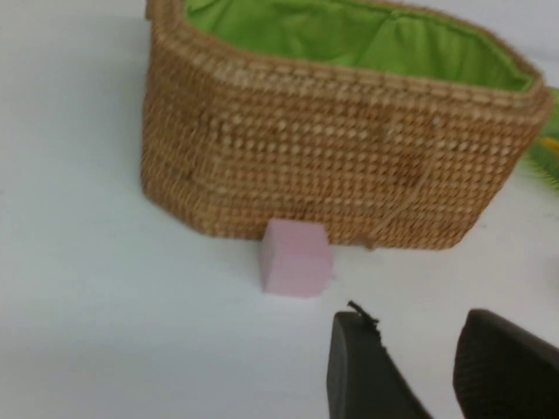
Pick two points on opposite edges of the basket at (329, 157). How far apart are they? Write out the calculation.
Actual span ≈ 25.3 cm
Edge pixels: (142, 116), (540, 129)
Apparent span = √((540 − 142)² + (129 − 116)²) = 398 px
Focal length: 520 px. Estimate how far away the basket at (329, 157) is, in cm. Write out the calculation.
Depth = focal length × actual span / apparent span = 520 × 25.3 / 398 = 33.1 cm
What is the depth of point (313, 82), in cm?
28.9
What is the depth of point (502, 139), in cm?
32.6
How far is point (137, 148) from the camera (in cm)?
42.4
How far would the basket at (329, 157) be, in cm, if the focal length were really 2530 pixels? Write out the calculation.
Depth = focal length × actual span / apparent span = 2530 × 25.3 / 398 = 160.8 cm
